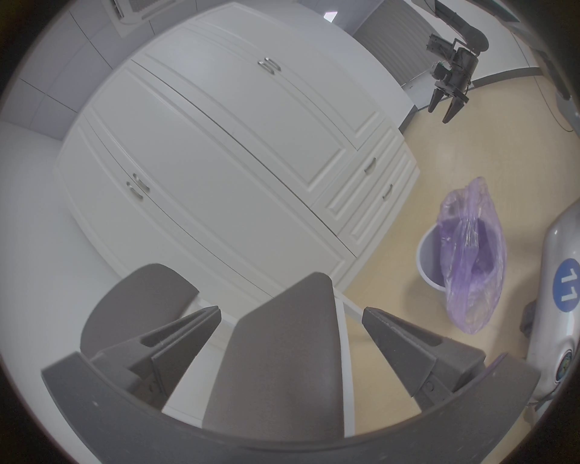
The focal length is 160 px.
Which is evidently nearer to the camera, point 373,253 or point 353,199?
point 353,199

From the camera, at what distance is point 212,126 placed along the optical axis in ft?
1.673

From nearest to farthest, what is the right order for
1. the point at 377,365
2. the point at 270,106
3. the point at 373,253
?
the point at 377,365 → the point at 270,106 → the point at 373,253

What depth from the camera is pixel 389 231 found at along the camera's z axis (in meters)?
0.792

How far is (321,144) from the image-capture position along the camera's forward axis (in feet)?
2.091

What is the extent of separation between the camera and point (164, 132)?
45.5 cm

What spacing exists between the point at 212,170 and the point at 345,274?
77.3 centimetres

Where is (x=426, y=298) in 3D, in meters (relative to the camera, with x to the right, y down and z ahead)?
(0.492, 0.239, 0.423)

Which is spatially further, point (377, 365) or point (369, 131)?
point (369, 131)

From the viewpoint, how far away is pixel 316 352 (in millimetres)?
184

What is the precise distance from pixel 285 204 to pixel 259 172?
168 millimetres

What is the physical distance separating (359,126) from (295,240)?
2.203 feet

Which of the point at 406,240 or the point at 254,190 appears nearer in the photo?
the point at 254,190

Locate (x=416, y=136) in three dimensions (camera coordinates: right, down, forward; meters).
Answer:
(1.250, -0.943, 1.128)

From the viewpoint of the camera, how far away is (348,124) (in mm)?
658

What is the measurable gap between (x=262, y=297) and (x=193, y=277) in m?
0.306

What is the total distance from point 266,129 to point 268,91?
20.1 cm

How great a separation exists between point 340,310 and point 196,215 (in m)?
0.575

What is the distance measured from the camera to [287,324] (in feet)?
0.895

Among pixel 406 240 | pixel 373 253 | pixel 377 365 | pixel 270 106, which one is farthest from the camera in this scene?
pixel 373 253

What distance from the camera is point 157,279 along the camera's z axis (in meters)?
0.368

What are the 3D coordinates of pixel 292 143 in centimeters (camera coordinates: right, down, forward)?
(1.1, -37.3, 60.5)

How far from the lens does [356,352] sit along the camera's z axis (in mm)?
495
